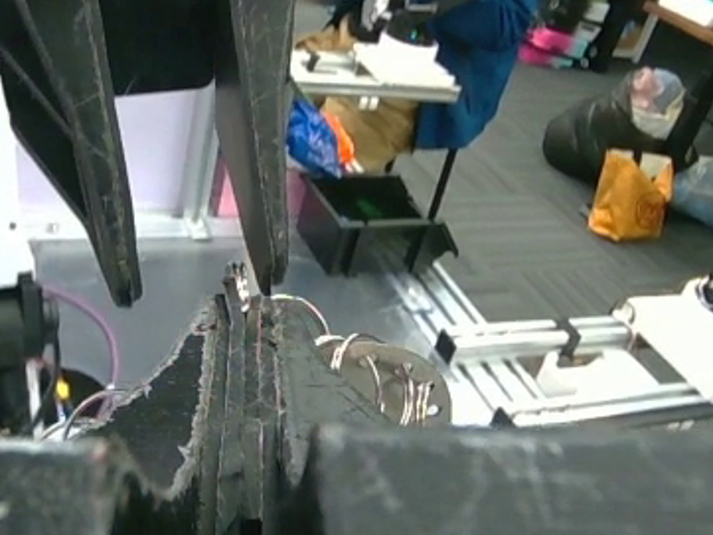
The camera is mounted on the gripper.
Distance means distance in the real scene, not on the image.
Length of the straight line joining pixel (550, 72) and pixel (579, 83)?
0.19 metres
What's the depth of pixel (550, 72) in this frame?
4.81 metres
Out of pixel (494, 32) and pixel (498, 283), which is closer in?
Pixel (494, 32)
How much distance separates the camera from pixel (674, 2)?
2.86 metres
